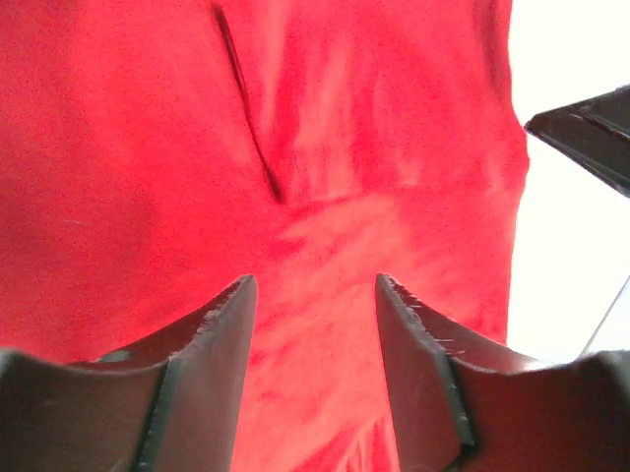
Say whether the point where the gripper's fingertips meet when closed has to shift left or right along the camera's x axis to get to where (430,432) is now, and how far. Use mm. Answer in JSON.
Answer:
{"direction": "right", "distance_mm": 26}

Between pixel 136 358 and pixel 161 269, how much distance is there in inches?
3.93

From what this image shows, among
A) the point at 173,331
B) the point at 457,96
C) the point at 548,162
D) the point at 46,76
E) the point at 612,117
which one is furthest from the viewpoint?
the point at 548,162

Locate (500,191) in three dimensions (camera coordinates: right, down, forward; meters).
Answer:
(0.149, -0.039, 0.313)

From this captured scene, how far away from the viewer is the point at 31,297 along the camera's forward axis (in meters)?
0.14

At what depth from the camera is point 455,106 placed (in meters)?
0.27

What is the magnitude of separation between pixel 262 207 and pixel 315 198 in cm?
3.3

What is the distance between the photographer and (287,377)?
21.2 centimetres

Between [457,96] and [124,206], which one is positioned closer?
[124,206]

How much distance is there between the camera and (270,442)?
20.9 cm

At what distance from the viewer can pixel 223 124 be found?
0.18 metres

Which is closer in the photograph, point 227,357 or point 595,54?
point 227,357

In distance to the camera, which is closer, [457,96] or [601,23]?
[457,96]

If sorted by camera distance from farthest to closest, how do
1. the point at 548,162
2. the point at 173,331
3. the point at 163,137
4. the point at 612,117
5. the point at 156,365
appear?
the point at 548,162, the point at 612,117, the point at 163,137, the point at 173,331, the point at 156,365

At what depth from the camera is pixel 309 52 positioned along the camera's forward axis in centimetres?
20.0

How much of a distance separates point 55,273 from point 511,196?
32.1cm

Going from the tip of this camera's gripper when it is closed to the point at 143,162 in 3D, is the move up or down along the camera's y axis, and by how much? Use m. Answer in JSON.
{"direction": "up", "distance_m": 0.049}

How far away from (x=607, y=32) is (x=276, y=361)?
1.627 feet

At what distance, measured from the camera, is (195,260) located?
175mm

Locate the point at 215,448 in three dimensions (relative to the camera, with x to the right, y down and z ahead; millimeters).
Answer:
(-26, 52, 95)

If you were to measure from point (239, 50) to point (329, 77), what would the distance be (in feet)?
0.18

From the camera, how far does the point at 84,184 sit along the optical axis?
0.483 feet

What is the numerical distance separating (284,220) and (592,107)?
0.613ft

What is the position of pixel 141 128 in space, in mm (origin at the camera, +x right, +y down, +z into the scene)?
(-73, -46, 157)

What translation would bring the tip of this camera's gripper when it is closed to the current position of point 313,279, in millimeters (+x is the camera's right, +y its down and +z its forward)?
(-1, 5, 66)

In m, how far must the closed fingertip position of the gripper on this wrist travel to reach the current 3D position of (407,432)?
0.06

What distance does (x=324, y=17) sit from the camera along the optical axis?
0.666 feet
